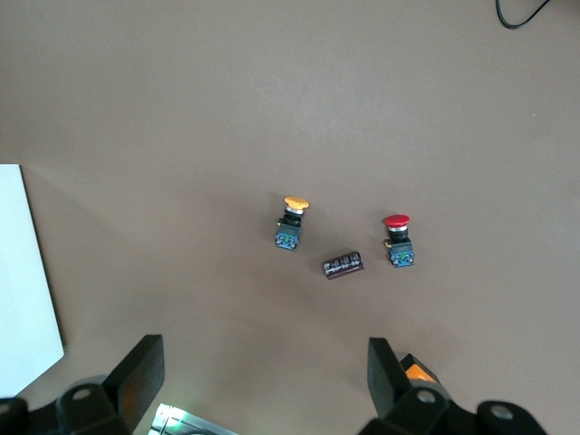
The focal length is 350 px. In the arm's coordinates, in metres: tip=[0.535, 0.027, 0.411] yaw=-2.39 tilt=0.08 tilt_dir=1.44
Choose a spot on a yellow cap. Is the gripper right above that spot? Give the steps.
Yellow cap: at (294, 203)
Spot straight below the gripper: (298, 215)
Gap right in the picture ≈ -0.006 m
Gap up in the picture ≈ 0.019 m
Picture right, in the arm's axes = (cos(yaw), sin(yaw)) = (cos(-2.39), sin(-2.39)) = (-0.731, -0.683)
Picture up, in the arm's axes = (-sin(yaw), cos(yaw)) = (0.683, -0.731)
Move = gap right × picture right + gap up × picture up = -0.006 × (-0.731, -0.683) + 0.019 × (0.683, -0.731) = (0.017, -0.010) m
Goal = tip + move = (0.535, 0.027) + (0.017, -0.010) = (0.552, 0.017) m
Distance to move = √(0.017² + (-0.010)²) = 0.01972 m
Lined up (within 0.02 m)? 0.01972 < 0.02, so yes
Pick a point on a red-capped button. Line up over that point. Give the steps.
Red-capped button: at (395, 221)
Spot straight below the gripper: (298, 215)
Gap right in the picture ≈ 0.149 m
Gap up in the picture ≈ -0.011 m
Picture right, in the arm's axes = (cos(yaw), sin(yaw)) = (cos(-2.39), sin(-2.39)) = (-0.731, -0.683)
Picture up, in the arm's axes = (-sin(yaw), cos(yaw)) = (0.683, -0.731)
Move = gap right × picture right + gap up × picture up = 0.149 × (-0.731, -0.683) + (-0.011) × (0.683, -0.731) = (-0.116, -0.094) m
Goal = tip + move = (0.535, 0.027) + (-0.116, -0.094) = (0.419, -0.067) m
Distance to move = √((-0.116)² + (-0.094)²) = 0.149 m
Lined up already (within 0.02 m)? 0.149 ≥ 0.02, so no
